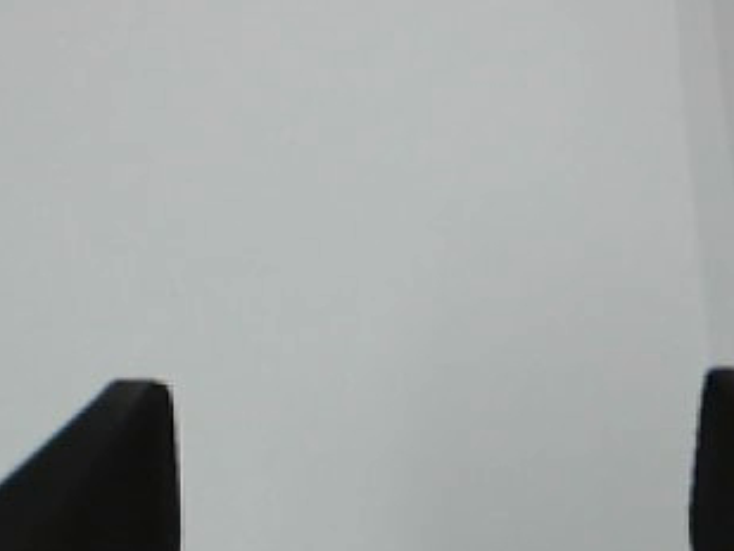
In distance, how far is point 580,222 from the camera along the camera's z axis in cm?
46.5

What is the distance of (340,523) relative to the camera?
0.396 metres

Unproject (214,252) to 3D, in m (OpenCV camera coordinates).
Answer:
(-0.060, -0.009, 0.469)

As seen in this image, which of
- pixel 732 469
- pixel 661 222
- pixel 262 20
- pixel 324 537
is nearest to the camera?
pixel 732 469

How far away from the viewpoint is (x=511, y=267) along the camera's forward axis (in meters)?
0.454

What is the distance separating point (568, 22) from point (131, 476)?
468mm

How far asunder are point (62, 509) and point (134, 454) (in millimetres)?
13

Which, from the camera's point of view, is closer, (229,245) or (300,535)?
(300,535)

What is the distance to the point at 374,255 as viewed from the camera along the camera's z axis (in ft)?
1.518

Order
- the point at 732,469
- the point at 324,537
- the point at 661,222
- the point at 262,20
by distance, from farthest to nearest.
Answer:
the point at 262,20, the point at 661,222, the point at 324,537, the point at 732,469

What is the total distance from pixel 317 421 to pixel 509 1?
0.240 metres

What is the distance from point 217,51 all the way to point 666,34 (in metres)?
0.209

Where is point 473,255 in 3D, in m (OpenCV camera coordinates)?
(0.042, -0.008, 0.459)

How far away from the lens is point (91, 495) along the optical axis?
96 millimetres

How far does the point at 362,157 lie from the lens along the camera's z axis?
1.623 feet

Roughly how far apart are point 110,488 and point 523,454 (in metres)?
0.317

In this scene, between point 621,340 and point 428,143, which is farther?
point 428,143

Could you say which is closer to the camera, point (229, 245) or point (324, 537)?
point (324, 537)

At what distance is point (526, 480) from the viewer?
15.72 inches

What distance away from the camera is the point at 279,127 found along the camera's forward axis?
0.509 metres

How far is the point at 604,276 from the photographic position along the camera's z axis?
17.65 inches

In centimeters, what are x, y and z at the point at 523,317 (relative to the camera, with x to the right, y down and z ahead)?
(5.9, 1.6, 44.0)
